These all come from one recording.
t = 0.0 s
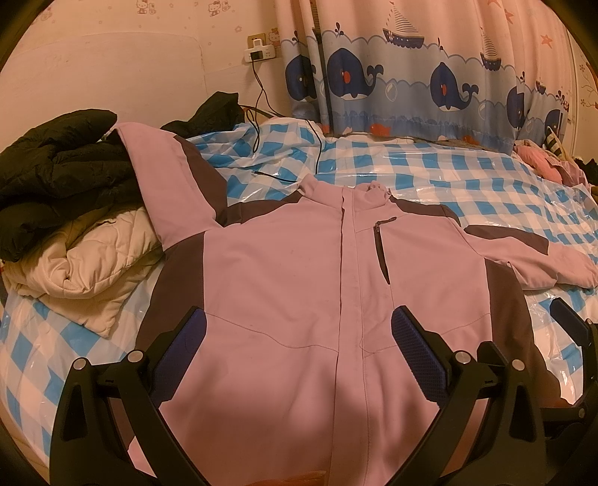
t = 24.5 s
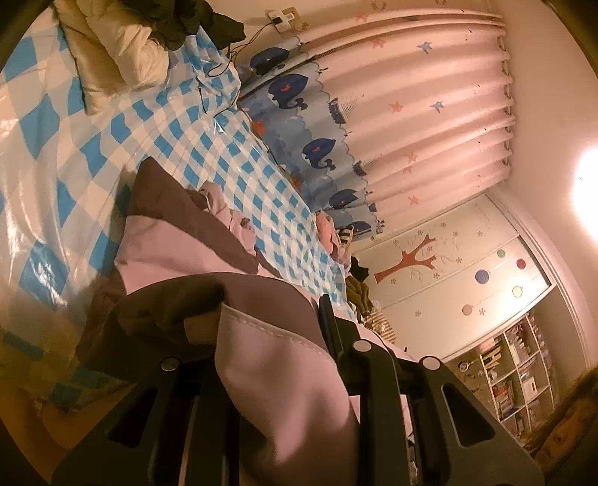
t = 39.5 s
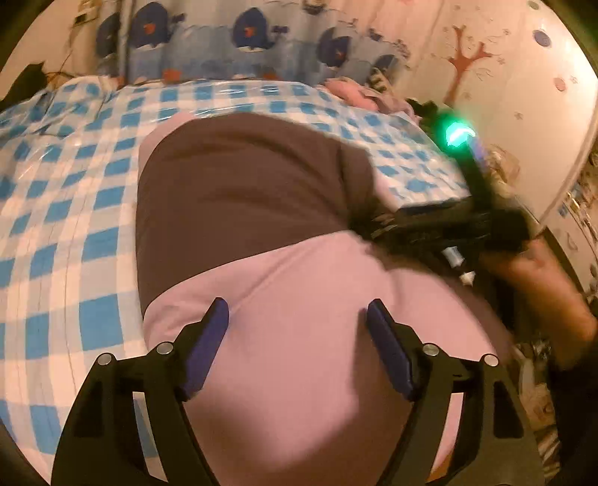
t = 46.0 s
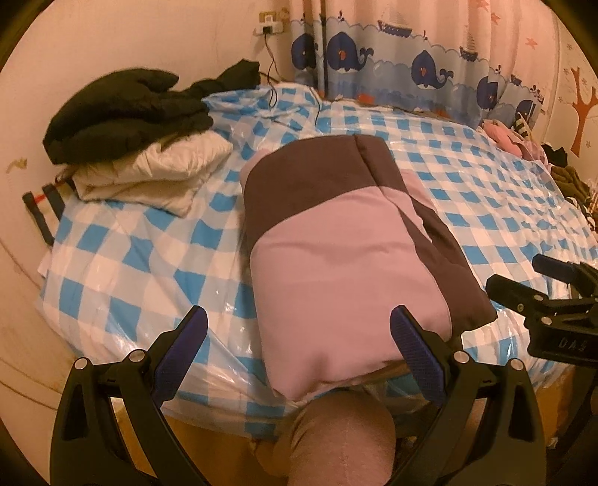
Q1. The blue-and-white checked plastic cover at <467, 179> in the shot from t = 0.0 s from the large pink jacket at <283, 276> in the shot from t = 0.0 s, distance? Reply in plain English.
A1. Taking depth into account, the blue-and-white checked plastic cover at <467, 179> in the shot from t = 0.0 s and the large pink jacket at <283, 276> in the shot from t = 0.0 s are 0.623 m apart.

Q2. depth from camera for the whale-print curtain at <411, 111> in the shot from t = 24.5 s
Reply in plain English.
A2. The whale-print curtain at <411, 111> in the shot from t = 24.5 s is at a depth of 1.188 m.

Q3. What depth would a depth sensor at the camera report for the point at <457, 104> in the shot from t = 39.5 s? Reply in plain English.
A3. From where the picture was taken, the point at <457, 104> in the shot from t = 39.5 s is about 1.052 m away.

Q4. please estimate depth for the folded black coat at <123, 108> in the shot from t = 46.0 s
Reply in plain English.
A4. The camera sees the folded black coat at <123, 108> in the shot from t = 46.0 s at a depth of 0.248 m.

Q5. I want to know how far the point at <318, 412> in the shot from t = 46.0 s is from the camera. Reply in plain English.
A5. The point at <318, 412> in the shot from t = 46.0 s has a depth from the camera of 0.226 m.

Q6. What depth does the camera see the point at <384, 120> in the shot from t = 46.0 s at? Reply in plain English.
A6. The distance from the camera to the point at <384, 120> in the shot from t = 46.0 s is 0.800 m.

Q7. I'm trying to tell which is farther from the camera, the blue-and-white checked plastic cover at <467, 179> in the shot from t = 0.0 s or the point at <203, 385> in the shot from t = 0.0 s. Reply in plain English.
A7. Ranking the blue-and-white checked plastic cover at <467, 179> in the shot from t = 0.0 s and the point at <203, 385> in the shot from t = 0.0 s by depth, the farther comes out as the blue-and-white checked plastic cover at <467, 179> in the shot from t = 0.0 s.

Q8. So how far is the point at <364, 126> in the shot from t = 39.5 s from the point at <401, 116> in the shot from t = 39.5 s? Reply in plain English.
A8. The 3D distance between the point at <364, 126> in the shot from t = 39.5 s and the point at <401, 116> in the shot from t = 39.5 s comes to 0.273 m.

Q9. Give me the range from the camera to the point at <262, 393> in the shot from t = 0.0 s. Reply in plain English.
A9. Looking through the camera, the point at <262, 393> in the shot from t = 0.0 s is about 0.180 m away.

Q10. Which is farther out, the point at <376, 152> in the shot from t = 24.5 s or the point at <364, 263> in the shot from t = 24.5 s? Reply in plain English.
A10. Of the point at <376, 152> in the shot from t = 24.5 s and the point at <364, 263> in the shot from t = 24.5 s, the one sitting further away is the point at <364, 263> in the shot from t = 24.5 s.

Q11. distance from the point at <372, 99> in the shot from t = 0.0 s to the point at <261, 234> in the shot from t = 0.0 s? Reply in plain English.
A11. The actual distance between the point at <372, 99> in the shot from t = 0.0 s and the point at <261, 234> in the shot from t = 0.0 s is close to 0.808 m.

